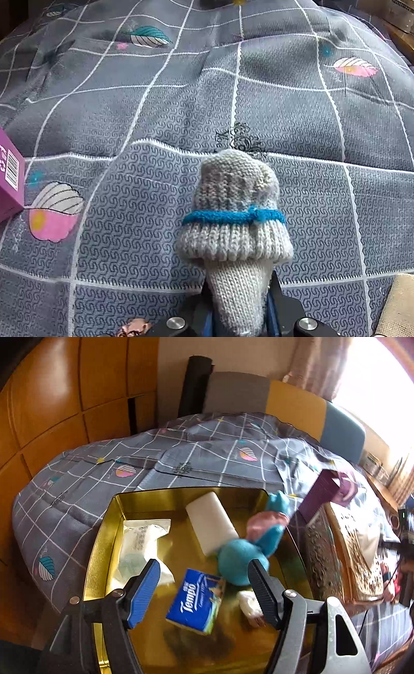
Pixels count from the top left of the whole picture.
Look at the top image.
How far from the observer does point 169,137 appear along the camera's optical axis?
0.639ft

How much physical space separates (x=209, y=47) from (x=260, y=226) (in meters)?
0.326

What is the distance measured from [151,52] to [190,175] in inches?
9.82

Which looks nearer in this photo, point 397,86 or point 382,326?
point 382,326

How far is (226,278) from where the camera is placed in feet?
0.275

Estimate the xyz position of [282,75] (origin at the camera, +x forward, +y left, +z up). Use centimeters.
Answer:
(25.7, -8.3, 11.1)

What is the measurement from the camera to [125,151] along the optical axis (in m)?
0.181

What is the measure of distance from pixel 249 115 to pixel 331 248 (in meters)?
0.141

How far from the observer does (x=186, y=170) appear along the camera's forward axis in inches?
7.39

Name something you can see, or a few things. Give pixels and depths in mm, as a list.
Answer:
- cuff (236, 214): 90 mm

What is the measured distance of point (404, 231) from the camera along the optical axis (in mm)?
159

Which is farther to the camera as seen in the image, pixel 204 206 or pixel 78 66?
pixel 78 66

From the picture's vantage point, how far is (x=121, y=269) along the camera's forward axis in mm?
141

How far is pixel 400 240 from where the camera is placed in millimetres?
155

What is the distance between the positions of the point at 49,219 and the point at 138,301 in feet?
0.324

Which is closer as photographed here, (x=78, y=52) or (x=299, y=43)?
(x=299, y=43)

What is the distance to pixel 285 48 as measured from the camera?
0.270 metres

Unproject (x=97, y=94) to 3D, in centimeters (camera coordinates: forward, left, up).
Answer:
(24.9, 12.6, 8.8)
